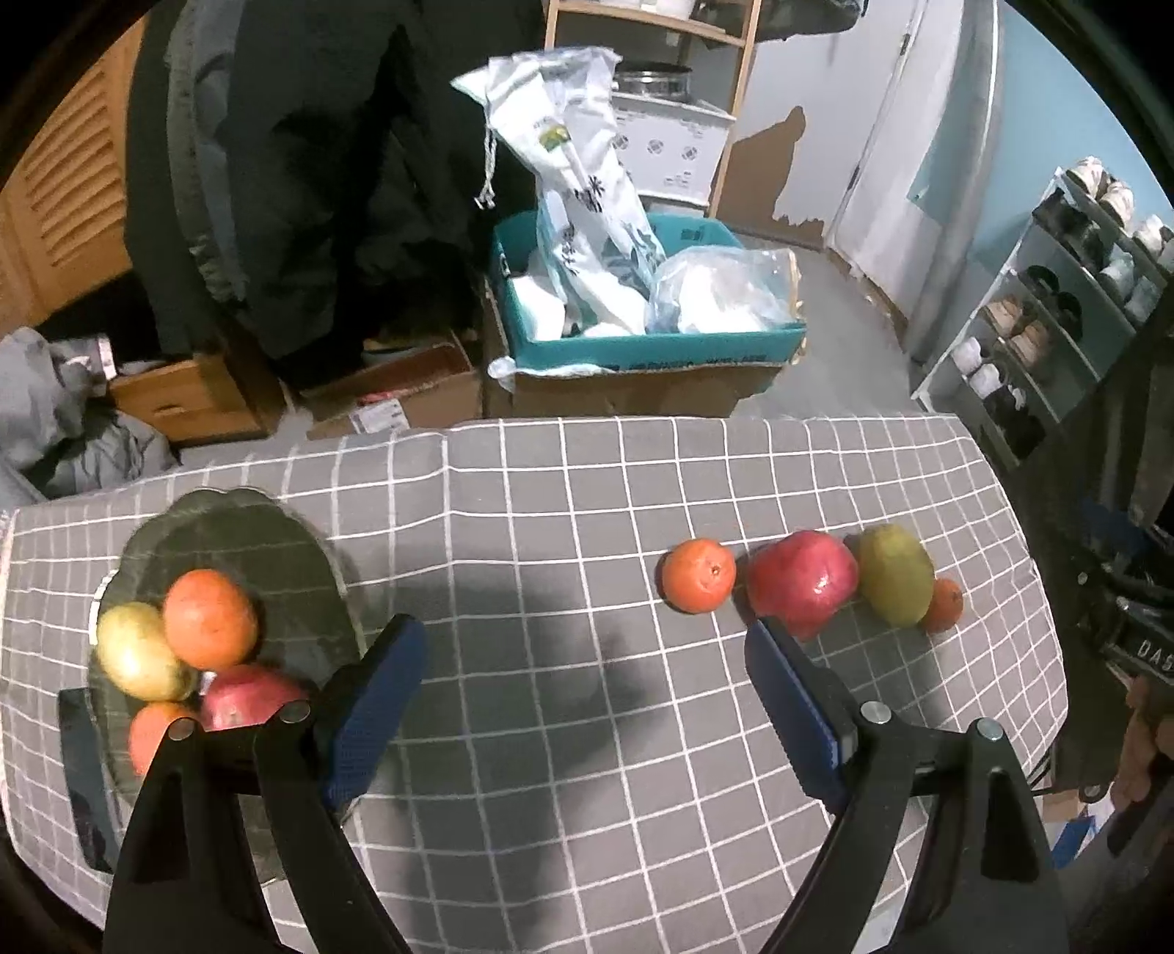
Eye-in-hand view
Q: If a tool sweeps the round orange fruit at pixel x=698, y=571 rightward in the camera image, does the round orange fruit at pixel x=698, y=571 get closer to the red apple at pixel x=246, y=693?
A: no
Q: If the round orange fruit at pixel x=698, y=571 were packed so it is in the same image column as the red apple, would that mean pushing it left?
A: yes
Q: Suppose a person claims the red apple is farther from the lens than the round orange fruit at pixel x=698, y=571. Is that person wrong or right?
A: wrong
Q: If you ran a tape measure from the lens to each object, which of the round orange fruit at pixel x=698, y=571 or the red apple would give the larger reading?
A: the round orange fruit
